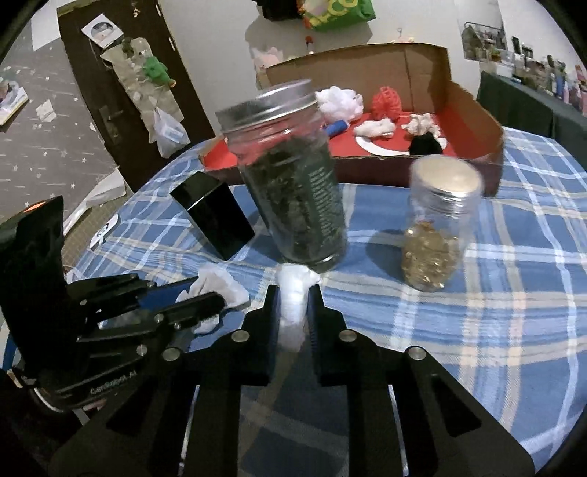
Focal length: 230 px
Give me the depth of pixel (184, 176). Maybe 42.2 centimeters.
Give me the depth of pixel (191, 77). Maybe 127.0 centimeters.
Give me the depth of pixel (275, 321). Maybe 9.2 centimeters.
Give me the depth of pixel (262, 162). Maybe 11.3 centimeters.
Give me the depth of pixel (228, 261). Maybe 20.5 centimeters.
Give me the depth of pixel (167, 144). Maybe 114.4 centimeters.
